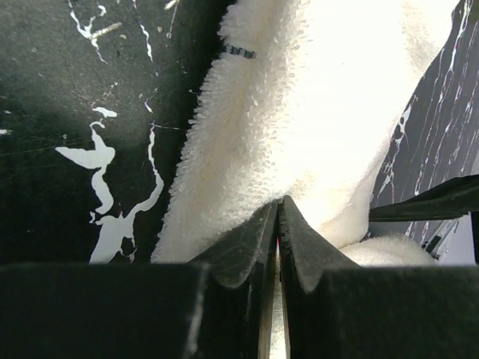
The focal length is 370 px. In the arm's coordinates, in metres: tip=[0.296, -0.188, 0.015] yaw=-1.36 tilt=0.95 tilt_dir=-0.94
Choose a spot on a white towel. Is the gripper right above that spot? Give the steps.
White towel: pixel (338, 16)
Spot straight below the gripper: (262, 198)
Error right in the image ≈ 0.022 m
Error up in the image ≈ 0.070 m
Image right, in the arm's axes = (cos(yaw), sin(yaw)) = (cos(-1.36), sin(-1.36)) = (0.209, -0.978)
Image up, in the arm's axes = (-sin(yaw), cos(yaw)) = (0.978, 0.209)
Move = error right × image right + error up × image up = 0.022 × (0.209, -0.978) + 0.070 × (0.978, 0.209) = (0.073, -0.007) m
Goal = tip + move = (0.296, -0.188) + (0.073, -0.007) = (0.369, -0.195) m
Length of the move = √(0.073² + (-0.007)²) = 0.073 m
Lined up (within 0.02 m)? 0.073 ≥ 0.02, so no
